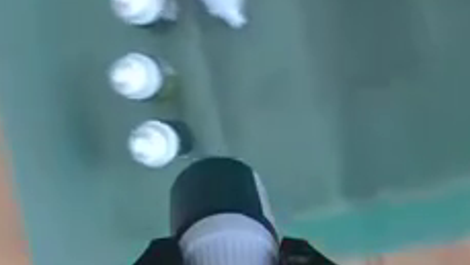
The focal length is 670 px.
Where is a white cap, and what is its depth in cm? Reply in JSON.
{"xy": [134, 70], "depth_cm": 25.2}
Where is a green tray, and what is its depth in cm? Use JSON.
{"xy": [372, 91], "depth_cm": 26.9}
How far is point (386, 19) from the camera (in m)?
0.27
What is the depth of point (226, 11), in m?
0.27
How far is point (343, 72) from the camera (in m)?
0.27
